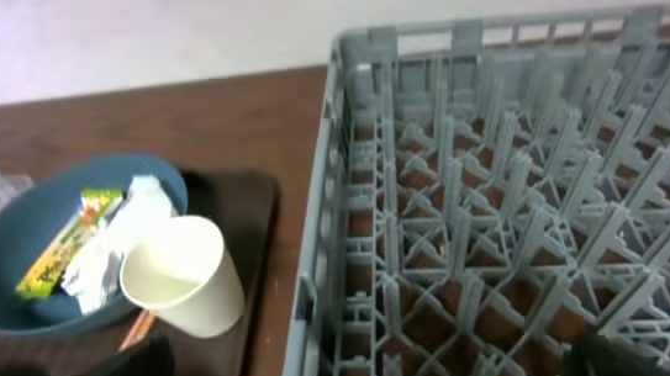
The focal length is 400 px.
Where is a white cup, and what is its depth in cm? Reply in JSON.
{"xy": [178, 275], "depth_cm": 32.1}
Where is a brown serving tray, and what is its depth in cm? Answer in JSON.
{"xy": [233, 197], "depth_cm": 43.4}
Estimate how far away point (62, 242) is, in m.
0.39
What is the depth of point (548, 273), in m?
0.34
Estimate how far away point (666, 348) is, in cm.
28.1
